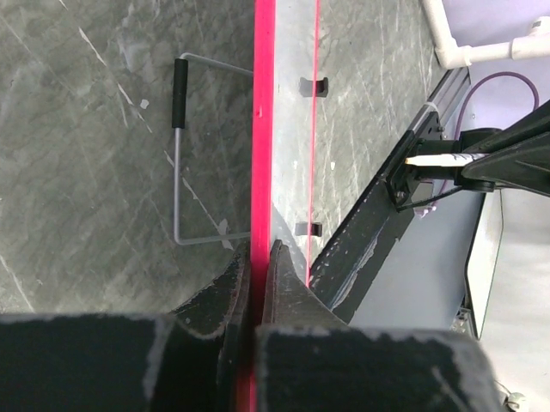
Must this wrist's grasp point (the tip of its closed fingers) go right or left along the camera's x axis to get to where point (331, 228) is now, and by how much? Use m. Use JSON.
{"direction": "right", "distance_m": 0.075}

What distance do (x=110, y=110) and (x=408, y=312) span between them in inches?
23.10

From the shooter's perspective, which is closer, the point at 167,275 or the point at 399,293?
the point at 167,275

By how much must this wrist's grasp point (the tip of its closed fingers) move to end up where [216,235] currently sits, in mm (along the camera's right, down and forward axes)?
(-49, 9, 190)

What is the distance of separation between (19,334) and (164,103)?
28.0 centimetres

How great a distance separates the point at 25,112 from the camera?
22.6 centimetres

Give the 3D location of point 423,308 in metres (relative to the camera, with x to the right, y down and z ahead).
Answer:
(0.286, 0.198, 0.706)

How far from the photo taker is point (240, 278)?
0.10 m

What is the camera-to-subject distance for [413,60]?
58.3 centimetres

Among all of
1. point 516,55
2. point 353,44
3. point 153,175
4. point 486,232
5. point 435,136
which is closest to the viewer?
point 153,175

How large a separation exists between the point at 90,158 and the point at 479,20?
2.372 feet

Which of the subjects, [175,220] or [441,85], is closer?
[175,220]

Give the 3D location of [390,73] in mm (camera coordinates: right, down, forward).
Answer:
(168, -192, 534)

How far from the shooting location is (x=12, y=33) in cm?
21.8

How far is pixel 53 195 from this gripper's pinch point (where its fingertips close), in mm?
169

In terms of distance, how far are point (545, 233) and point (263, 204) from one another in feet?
4.25

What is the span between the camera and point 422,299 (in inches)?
27.43

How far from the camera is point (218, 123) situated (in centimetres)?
32.9

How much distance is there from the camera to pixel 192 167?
0.31 metres

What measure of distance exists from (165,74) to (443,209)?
61.7cm

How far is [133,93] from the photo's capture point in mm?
272

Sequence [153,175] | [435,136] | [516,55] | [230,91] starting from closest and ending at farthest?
[153,175], [230,91], [516,55], [435,136]

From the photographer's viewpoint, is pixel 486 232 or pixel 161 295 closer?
pixel 161 295

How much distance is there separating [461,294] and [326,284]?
567mm

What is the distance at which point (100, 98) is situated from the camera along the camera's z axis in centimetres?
25.6

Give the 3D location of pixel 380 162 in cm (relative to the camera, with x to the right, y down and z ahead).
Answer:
(15.3, -6.3, 53.7)

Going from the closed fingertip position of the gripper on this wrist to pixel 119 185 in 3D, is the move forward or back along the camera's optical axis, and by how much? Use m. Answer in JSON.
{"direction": "forward", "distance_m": 0.123}
